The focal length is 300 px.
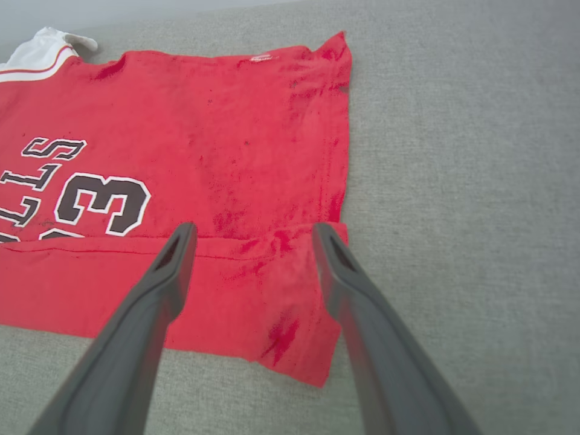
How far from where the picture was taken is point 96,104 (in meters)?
0.253

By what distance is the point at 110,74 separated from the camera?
0.867ft

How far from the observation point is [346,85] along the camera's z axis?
0.778 feet

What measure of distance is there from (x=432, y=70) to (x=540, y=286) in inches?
6.68

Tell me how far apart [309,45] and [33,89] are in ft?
0.931

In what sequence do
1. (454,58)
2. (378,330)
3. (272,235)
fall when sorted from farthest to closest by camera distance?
(454,58)
(272,235)
(378,330)

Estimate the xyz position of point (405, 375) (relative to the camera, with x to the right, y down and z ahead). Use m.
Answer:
(0.024, 0.033, 0.065)

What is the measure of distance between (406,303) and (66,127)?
310 millimetres

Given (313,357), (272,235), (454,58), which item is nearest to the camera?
(313,357)

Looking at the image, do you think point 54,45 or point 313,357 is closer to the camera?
point 313,357

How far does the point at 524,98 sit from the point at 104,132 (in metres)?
0.329

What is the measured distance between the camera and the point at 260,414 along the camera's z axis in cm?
16.1

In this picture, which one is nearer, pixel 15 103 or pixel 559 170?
pixel 559 170

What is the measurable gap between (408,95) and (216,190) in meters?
0.161

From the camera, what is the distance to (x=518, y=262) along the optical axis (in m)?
0.182

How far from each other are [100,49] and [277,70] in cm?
22.5

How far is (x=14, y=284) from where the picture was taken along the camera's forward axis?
185mm

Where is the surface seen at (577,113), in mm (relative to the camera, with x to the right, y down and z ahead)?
(200, -73, 221)

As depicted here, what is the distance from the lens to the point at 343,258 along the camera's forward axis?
9.4 cm

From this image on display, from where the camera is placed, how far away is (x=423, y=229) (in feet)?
0.625

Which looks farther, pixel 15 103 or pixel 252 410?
pixel 15 103

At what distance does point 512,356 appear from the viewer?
6.51 inches

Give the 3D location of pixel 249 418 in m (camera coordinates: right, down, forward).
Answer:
(-0.022, 0.111, 0.160)
